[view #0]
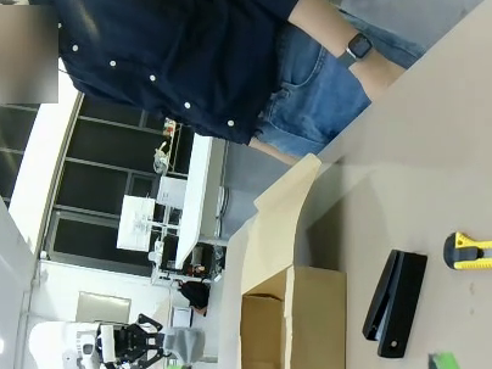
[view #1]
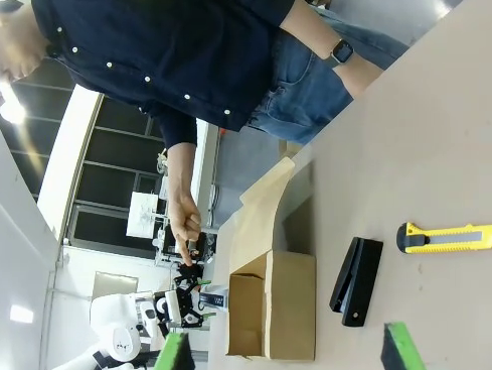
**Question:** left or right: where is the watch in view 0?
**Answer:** Right.

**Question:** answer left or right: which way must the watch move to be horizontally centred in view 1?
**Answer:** Left.

